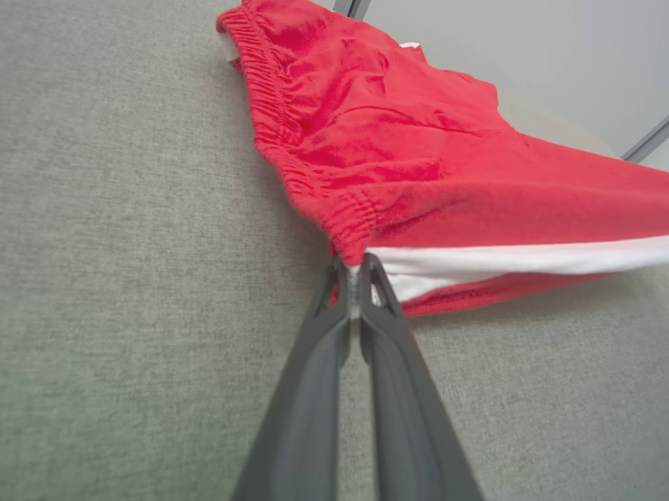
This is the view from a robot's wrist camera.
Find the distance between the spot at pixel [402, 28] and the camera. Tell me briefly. About 26.1 inches from the camera.
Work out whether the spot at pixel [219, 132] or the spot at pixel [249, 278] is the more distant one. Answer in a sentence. That's the spot at pixel [219, 132].
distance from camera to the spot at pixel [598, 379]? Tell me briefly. Looks like 7.0 inches.
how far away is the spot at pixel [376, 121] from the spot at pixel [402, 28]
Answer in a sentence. They're about 24.5 inches apart.
